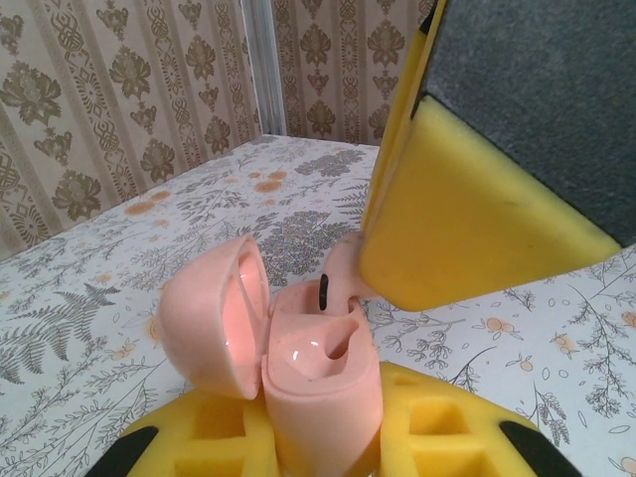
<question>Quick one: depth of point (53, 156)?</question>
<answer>505 mm</answer>
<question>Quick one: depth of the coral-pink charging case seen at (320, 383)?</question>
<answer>60 mm</answer>
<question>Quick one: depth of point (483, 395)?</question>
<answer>253 mm</answer>
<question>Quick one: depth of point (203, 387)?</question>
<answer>62 mm</answer>
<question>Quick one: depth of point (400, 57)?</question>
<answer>651 mm</answer>
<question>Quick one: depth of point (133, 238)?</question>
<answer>468 mm</answer>
